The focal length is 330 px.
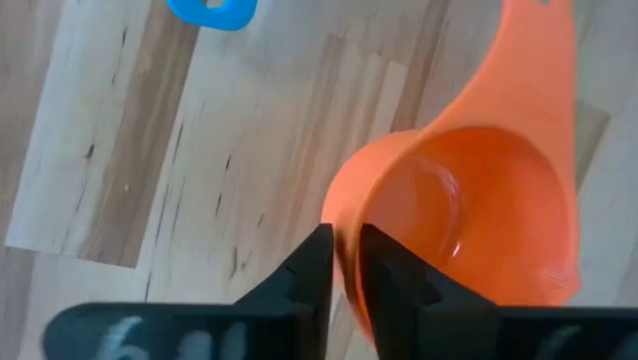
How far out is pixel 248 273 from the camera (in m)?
0.140

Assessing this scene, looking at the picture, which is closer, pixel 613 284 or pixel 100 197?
pixel 100 197

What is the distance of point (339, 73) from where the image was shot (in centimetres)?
14.0

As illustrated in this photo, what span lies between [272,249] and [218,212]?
2.8 cm

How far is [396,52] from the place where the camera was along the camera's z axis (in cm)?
14.5

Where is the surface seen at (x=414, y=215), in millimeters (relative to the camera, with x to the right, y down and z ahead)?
(43, 16, 147)

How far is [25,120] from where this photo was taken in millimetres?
114

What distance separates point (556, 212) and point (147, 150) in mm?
156

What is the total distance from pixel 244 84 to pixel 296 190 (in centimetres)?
4.8

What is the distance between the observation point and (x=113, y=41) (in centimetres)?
11.8

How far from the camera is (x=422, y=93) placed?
15.0 cm

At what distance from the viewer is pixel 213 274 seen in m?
0.137

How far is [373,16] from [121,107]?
0.353 ft

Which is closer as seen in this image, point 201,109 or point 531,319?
point 531,319

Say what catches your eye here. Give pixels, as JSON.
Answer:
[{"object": "handle", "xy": [541, 68]}]

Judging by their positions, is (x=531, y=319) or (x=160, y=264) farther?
(x=160, y=264)

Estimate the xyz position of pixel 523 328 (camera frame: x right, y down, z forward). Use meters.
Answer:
(0.023, 0.016, 0.035)

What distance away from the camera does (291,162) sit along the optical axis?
0.139 meters
